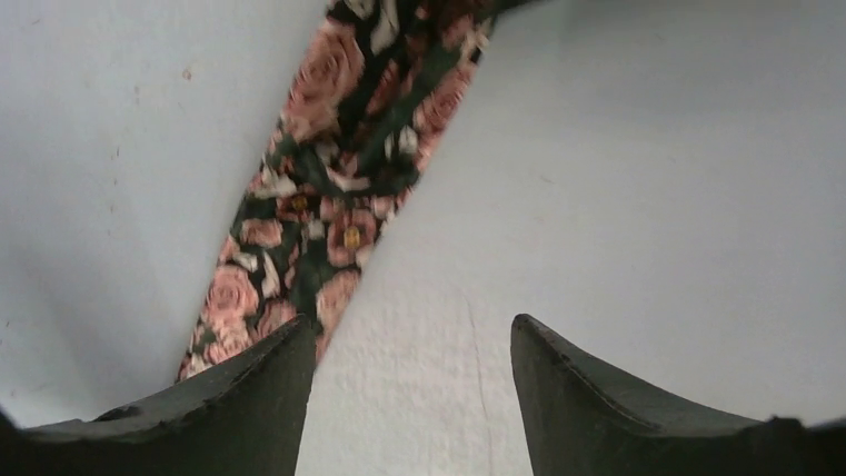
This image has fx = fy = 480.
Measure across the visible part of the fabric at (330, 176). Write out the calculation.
True size: about 5.9 cm
Edge pixels: (270, 141), (395, 214)
Size in the image = sqrt((395 - 270)^2 + (214 - 141)^2) = 145 px
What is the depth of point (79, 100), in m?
0.221
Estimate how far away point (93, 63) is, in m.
0.212
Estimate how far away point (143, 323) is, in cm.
26.9
